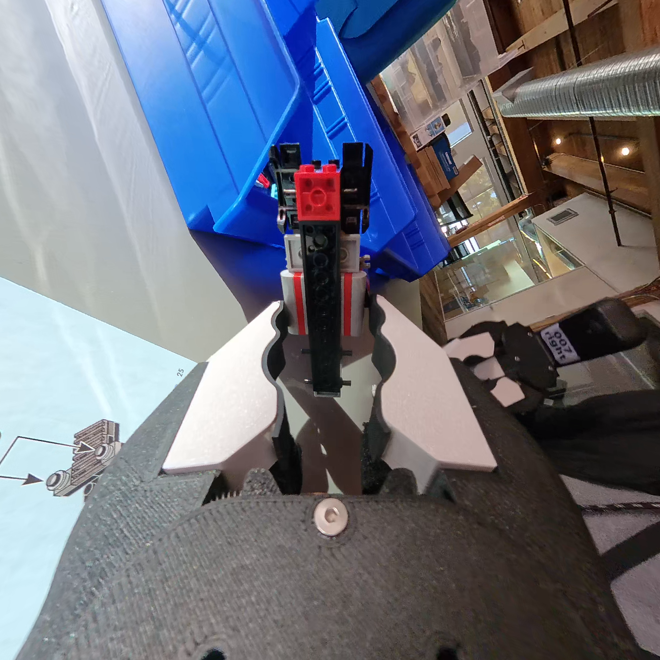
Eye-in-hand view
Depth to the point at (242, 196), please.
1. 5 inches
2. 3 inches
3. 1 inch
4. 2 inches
1
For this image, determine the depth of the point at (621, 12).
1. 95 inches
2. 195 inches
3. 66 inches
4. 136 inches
1
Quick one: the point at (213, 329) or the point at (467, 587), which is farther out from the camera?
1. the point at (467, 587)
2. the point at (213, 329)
2
